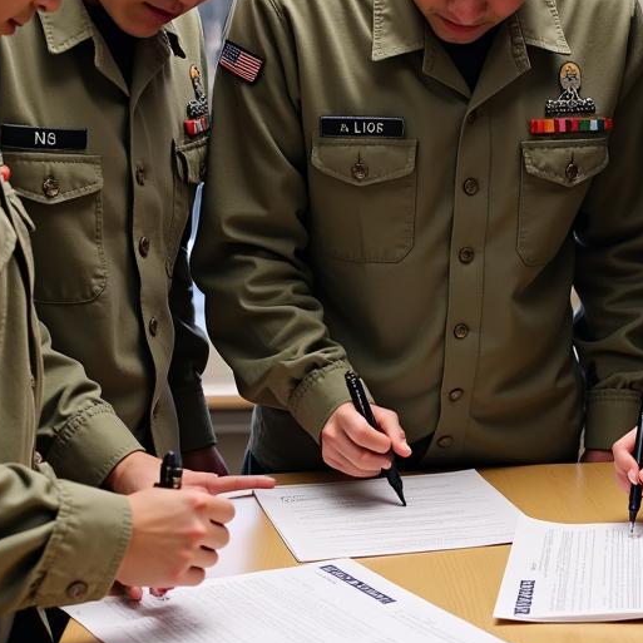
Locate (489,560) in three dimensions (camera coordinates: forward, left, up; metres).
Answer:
(1.51, -0.19, -0.27)

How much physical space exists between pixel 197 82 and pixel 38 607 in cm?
94

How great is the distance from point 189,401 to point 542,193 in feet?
2.02

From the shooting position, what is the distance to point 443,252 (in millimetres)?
1832

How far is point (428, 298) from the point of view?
72.5 inches

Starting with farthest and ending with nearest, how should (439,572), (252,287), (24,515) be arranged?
(252,287) > (439,572) > (24,515)

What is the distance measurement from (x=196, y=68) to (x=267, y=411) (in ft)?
1.70

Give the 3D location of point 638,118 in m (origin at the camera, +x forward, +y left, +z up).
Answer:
(1.89, -0.46, 0.29)

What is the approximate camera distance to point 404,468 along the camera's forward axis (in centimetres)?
191

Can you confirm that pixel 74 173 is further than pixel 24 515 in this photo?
Yes

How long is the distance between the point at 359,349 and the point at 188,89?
1.46 feet

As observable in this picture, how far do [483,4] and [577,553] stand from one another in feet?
2.34

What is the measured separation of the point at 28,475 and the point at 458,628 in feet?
1.46

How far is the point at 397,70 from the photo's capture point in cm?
184

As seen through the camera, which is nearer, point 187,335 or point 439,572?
point 439,572

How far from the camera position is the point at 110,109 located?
5.73 ft

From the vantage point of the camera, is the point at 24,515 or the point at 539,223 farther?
the point at 539,223

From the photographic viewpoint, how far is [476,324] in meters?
1.84

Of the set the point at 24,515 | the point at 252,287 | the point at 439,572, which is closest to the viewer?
the point at 24,515

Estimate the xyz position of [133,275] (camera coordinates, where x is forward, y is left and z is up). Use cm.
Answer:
(178, 25, 6)

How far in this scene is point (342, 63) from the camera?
72.2 inches

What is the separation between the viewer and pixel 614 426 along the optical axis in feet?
6.19

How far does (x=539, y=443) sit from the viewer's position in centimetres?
190
